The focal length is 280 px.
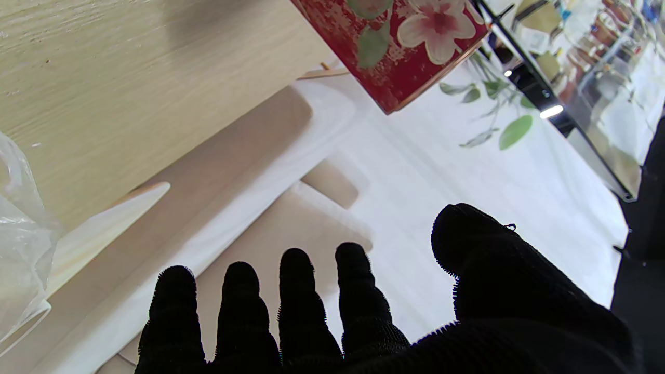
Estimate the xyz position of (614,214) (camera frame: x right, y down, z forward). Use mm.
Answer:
(1024, 91, 982)

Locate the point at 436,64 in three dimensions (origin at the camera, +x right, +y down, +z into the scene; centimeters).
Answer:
(8.7, -9.7, 21.9)

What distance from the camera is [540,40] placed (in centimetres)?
110.9

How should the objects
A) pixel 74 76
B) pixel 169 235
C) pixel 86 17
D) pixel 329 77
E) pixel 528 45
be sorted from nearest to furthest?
pixel 86 17
pixel 74 76
pixel 169 235
pixel 329 77
pixel 528 45

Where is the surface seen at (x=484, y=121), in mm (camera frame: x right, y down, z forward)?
(497, -208, 873)

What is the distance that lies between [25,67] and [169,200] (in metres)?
0.355

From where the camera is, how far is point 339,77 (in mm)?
768

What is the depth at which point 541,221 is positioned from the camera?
2.749ft

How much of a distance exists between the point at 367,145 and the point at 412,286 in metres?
0.345

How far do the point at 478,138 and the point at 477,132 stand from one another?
0.021 metres

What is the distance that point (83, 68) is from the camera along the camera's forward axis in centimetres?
20.0

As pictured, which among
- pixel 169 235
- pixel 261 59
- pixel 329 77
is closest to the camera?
pixel 261 59

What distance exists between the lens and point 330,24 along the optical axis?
233mm

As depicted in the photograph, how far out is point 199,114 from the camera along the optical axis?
39.7cm

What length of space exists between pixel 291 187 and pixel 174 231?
0.764 ft

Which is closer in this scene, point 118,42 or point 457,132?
point 118,42

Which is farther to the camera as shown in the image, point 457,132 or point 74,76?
point 457,132

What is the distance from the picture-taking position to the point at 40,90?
188 millimetres

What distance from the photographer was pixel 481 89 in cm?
85.9

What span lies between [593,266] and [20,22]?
1.272 m

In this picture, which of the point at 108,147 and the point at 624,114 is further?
the point at 624,114

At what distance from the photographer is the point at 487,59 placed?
892 millimetres

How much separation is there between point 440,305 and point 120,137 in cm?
63.8
